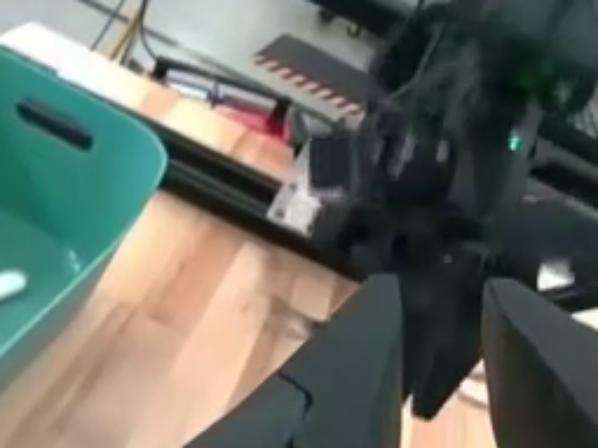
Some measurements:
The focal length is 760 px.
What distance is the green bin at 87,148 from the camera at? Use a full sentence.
The photo places the green bin at 87,148 at a depth of 536 mm.
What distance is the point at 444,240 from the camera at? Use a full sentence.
The photo places the point at 444,240 at a depth of 342 mm.
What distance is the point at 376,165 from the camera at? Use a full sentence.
The photo places the point at 376,165 at a depth of 325 mm.
